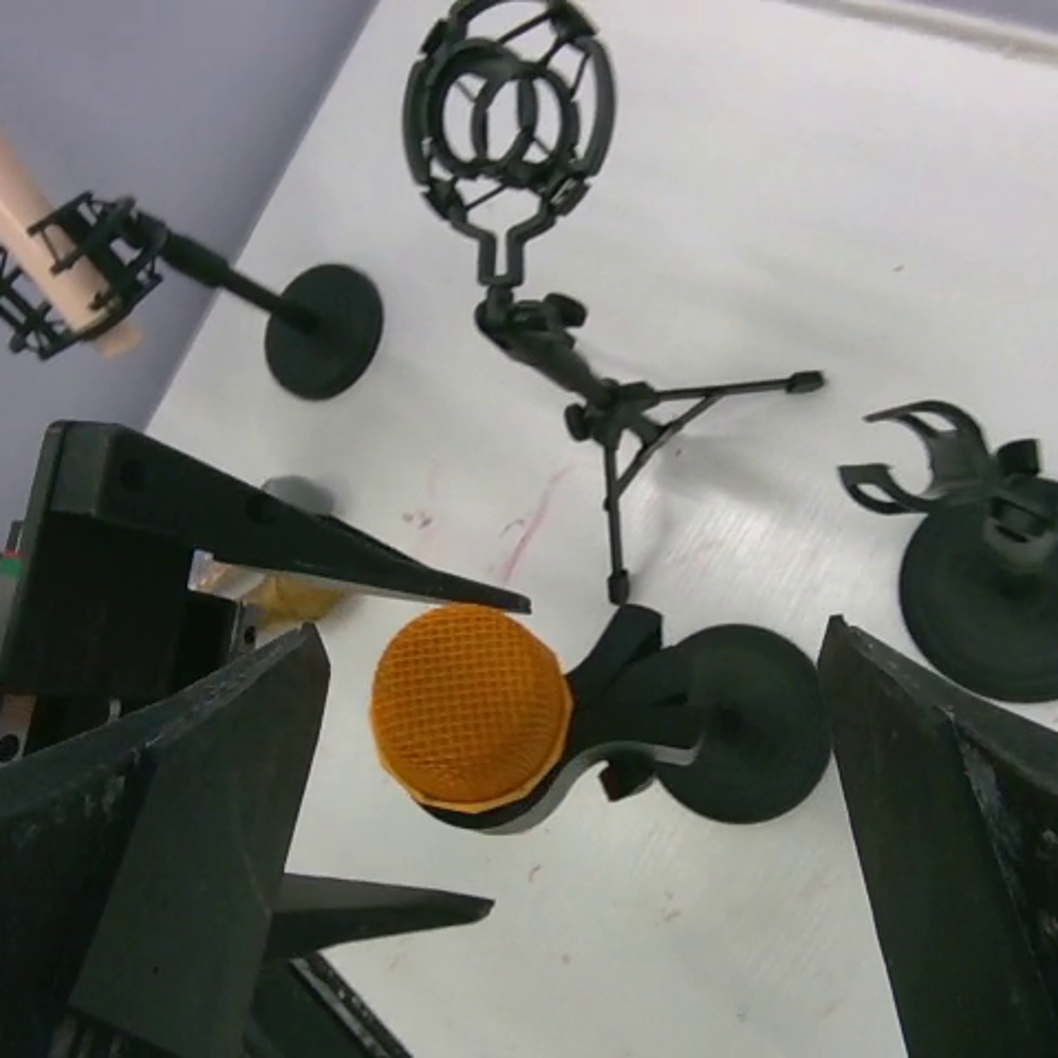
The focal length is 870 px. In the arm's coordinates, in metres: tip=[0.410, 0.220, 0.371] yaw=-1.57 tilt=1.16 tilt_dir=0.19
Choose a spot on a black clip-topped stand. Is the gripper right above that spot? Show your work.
Black clip-topped stand: pixel (1026, 594)
Where the gripper would land: (864, 716)
Offset right in the image ≈ 0.085 m
Offset up in the image ≈ 0.056 m
Image right, in the arm's axes = (cos(yaw), sin(yaw)) = (cos(-1.57), sin(-1.57)) = (0.001, -1.000)
Image up, in the arm's axes = (-sin(yaw), cos(yaw)) = (1.000, 0.001)
Move = offset right × image right + offset up × image up = 0.085 × (0.001, -1.000) + 0.056 × (1.000, 0.001) = (0.056, -0.085) m
New position = tip + move = (0.410, 0.220) + (0.056, -0.085) = (0.466, 0.135) m
Length of the move = √(0.056² + (-0.085)²) = 0.102 m
Lined up (within 0.02 m)? 0.102 ≥ 0.02, so no
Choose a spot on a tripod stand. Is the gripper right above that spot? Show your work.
Tripod stand: pixel (536, 336)
Where the gripper would land: (864, 716)
Offset right in the image ≈ -0.101 m
Offset up in the image ≈ 0.158 m
Image right, in the arm's axes = (cos(yaw), sin(yaw)) = (cos(-1.57), sin(-1.57)) = (0.001, -1.000)
Image up, in the arm's axes = (-sin(yaw), cos(yaw)) = (1.000, 0.001)
Move = offset right × image right + offset up × image up = -0.101 × (0.001, -1.000) + 0.158 × (1.000, 0.001) = (0.158, 0.101) m
New position = tip + move = (0.410, 0.220) + (0.158, 0.101) = (0.568, 0.321) m
Length of the move = √(0.158² + 0.101²) = 0.188 m
Lined up (within 0.02 m)? 0.188 ≥ 0.02, so no
